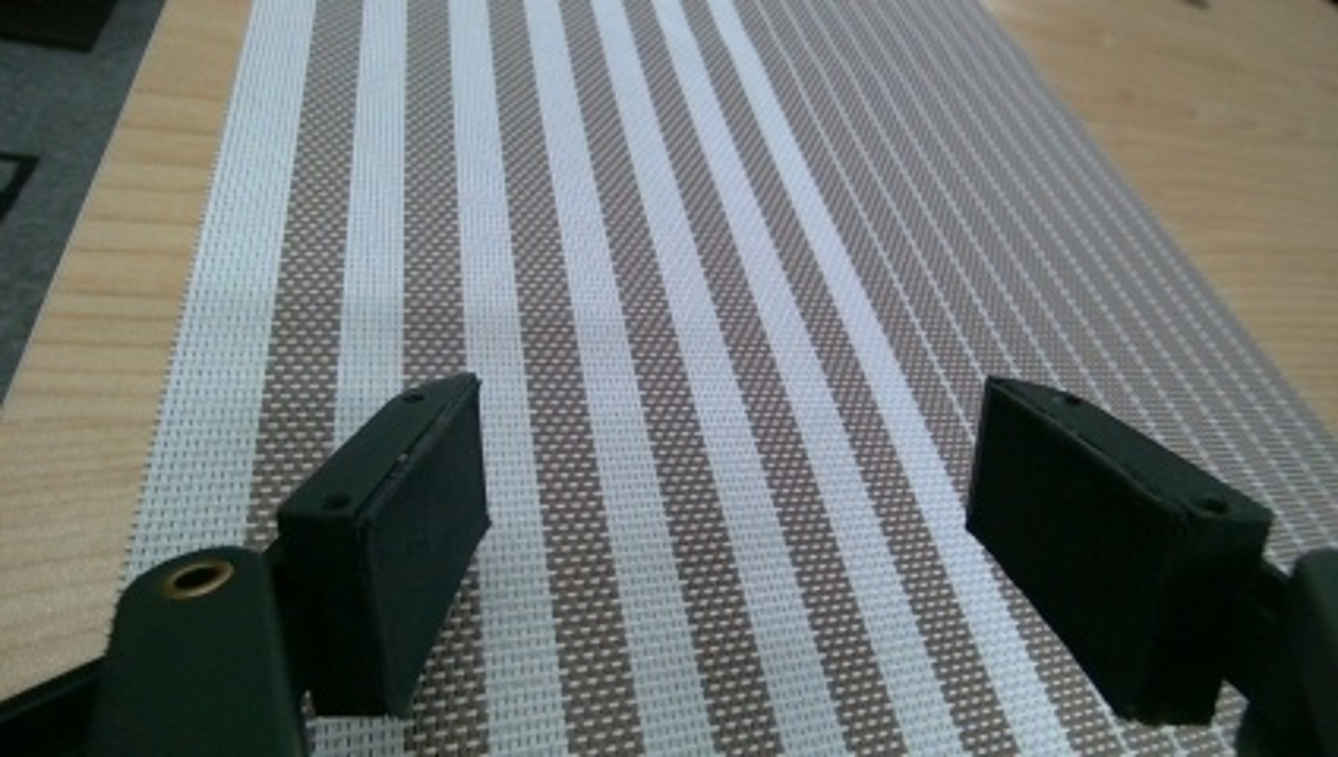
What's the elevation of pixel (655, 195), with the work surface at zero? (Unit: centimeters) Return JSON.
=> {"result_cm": 0.0}
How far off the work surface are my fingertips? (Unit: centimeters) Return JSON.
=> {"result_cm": 2.3}
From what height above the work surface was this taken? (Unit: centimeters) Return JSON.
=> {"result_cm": 11.3}
